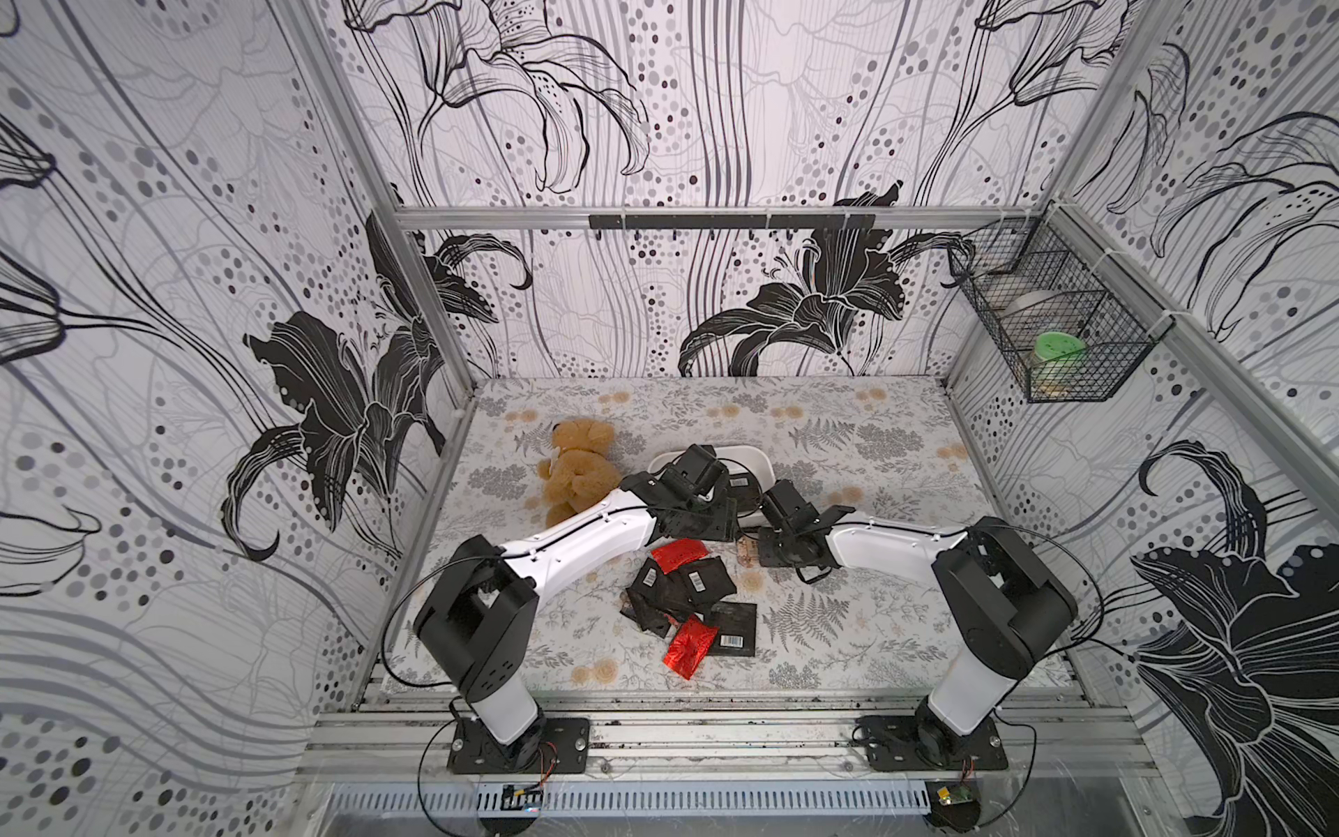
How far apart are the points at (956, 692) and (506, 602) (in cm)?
52.7
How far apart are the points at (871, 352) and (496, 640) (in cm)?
105.4
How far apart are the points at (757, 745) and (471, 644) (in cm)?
51.7
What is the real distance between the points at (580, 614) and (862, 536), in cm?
51.6
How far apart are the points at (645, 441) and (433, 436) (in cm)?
46.9
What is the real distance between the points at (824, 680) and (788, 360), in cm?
70.6
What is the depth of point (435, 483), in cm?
111.8
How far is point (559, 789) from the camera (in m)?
0.721
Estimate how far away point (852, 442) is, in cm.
112.3
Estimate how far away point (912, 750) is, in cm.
74.0
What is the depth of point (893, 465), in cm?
108.4
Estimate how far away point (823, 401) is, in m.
1.201
